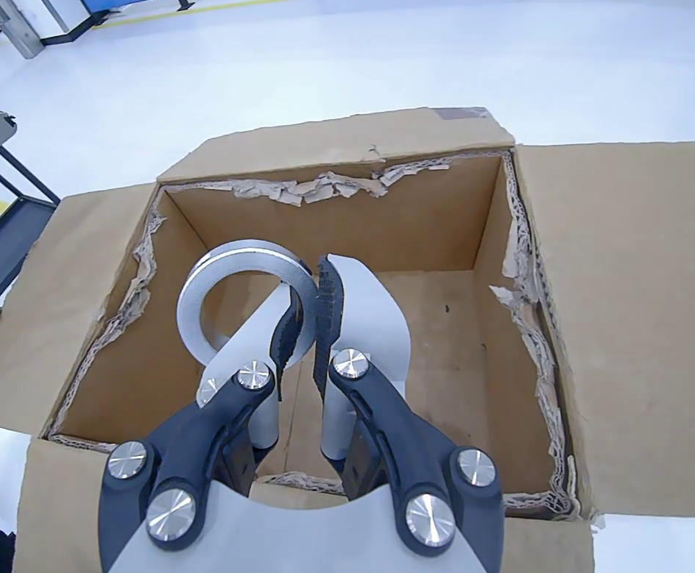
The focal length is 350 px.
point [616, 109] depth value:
1.36 m
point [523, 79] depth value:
1.54 m
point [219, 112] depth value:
1.87 m
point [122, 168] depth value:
1.79 m
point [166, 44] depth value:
2.52 m
